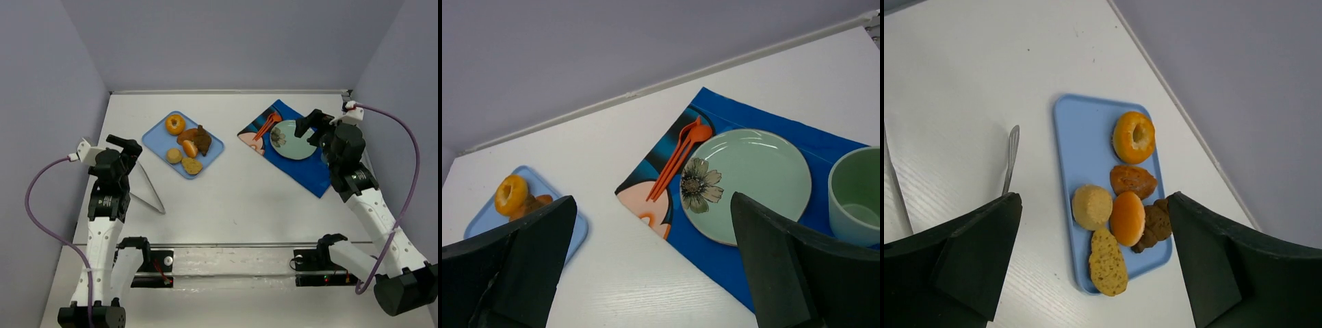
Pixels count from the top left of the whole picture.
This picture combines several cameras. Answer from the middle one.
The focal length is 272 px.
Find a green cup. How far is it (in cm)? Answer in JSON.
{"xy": [857, 197], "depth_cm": 33.9}
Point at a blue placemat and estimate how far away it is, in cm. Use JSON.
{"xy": [729, 263], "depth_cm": 38.5}
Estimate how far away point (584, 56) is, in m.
0.57
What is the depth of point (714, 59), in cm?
59.2
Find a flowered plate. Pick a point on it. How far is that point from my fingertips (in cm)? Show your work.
Where the fingertips would meet: at (652, 200), depth ~ 14.9 cm
Flowered plate: at (763, 179), depth ~ 41.8 cm
Ahead = object depth - fingertip depth = 41.8 - 14.9 = 26.9 cm
Right of the fingertips ~ 16.3 cm
Down from the fingertips ~ 0.2 cm
Distance = sqrt(ahead**2 + right**2 + down**2) = sqrt(26.9**2 + 16.3**2 + 0.2**2) = 31.5 cm
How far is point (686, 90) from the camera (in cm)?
58.3
